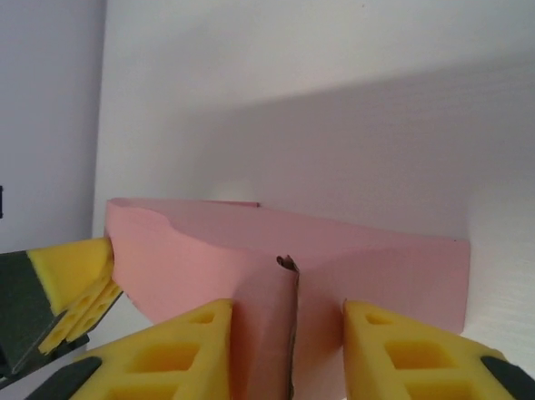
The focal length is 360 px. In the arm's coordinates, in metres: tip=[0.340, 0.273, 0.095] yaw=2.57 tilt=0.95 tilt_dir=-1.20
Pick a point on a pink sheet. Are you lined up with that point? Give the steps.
Pink sheet: pixel (186, 254)
Spot straight below the gripper: (446, 271)
Offset right in the picture ~ -0.035 m
Offset up in the picture ~ 0.013 m
Picture right, in the arm's axes = (cos(yaw), sin(yaw)) = (cos(2.57), sin(2.57)) = (-0.841, 0.541)
Picture up, in the arm's axes = (-sin(yaw), cos(yaw)) = (-0.541, -0.841)
Move = offset right * picture right + offset up * picture up = -0.035 * (-0.841, 0.541) + 0.013 * (-0.541, -0.841) = (0.022, -0.030) m
Goal = tip + move = (0.340, 0.273) + (0.022, -0.030) = (0.362, 0.243) m
Length of the move = sqrt(0.022**2 + (-0.030)**2) = 0.037 m
Lined up (within 0.02 m)? 0.037 >= 0.02, so no
